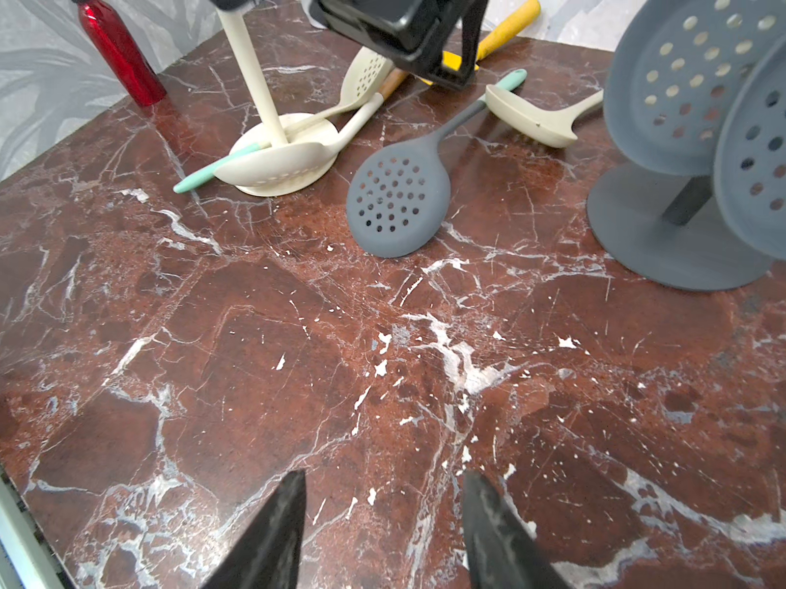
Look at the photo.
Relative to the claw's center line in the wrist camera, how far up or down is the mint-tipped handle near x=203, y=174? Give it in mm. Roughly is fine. up: 34
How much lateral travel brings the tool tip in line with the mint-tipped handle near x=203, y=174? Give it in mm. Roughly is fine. left: 208
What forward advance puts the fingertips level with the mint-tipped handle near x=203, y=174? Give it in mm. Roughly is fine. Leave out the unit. 337
